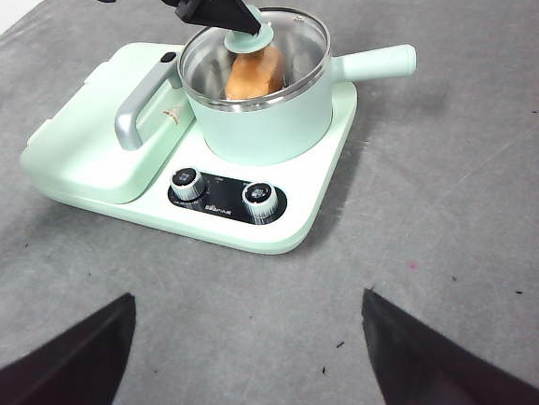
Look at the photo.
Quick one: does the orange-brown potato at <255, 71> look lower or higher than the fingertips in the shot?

Higher

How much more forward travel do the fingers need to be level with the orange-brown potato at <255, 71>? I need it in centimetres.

Roughly 33.6 cm

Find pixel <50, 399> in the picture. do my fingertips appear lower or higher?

Higher

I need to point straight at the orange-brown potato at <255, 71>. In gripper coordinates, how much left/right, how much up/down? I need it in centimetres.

Right 0.7 cm, up 4.4 cm

